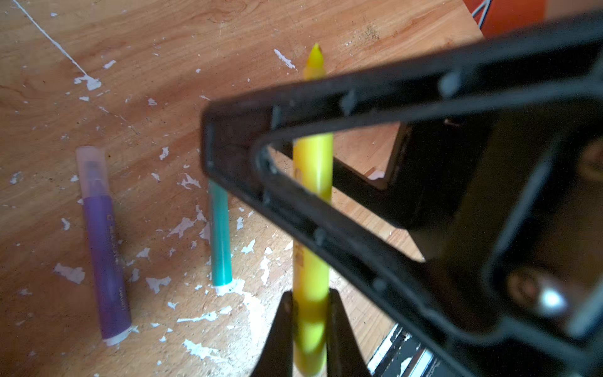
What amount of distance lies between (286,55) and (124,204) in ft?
0.680

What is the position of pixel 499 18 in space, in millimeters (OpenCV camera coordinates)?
(382, -302, 417)

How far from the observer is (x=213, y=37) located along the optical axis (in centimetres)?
21.5

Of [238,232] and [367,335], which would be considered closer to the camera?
[238,232]

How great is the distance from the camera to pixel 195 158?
0.192 metres

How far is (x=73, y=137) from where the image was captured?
166mm

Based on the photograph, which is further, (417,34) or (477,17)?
(477,17)

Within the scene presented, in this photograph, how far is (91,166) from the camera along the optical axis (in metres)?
0.158

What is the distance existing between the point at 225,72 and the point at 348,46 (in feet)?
0.523

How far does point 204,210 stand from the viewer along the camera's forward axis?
18.8 centimetres

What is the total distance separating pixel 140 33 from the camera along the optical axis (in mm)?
193

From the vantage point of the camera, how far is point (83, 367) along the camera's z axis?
148 mm

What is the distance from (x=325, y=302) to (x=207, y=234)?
5.64 inches

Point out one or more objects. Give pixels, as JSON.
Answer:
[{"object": "yellow pen", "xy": [311, 164]}]

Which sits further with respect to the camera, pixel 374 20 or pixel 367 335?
pixel 374 20

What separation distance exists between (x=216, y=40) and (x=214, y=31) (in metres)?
0.010

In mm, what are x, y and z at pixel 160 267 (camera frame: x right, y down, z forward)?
(-118, 65, 171)

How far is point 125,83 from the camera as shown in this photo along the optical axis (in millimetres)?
183
